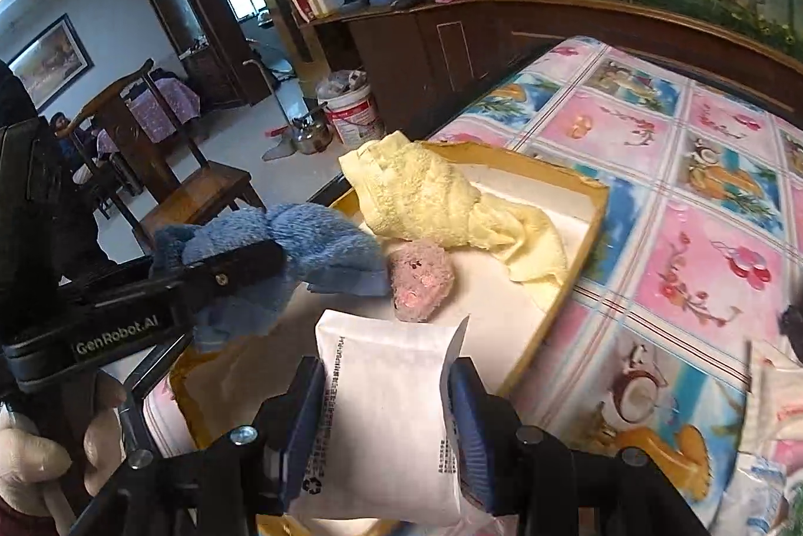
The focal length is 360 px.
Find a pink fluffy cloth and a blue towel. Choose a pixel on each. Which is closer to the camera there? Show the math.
Pink fluffy cloth: pixel (421, 268), depth ≈ 23.1 cm
Blue towel: pixel (336, 257), depth ≈ 19.6 cm
Comparison: 19.6 < 23.1
Answer: blue towel
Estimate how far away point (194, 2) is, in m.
2.37
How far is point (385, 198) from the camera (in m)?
0.26
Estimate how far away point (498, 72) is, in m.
0.45
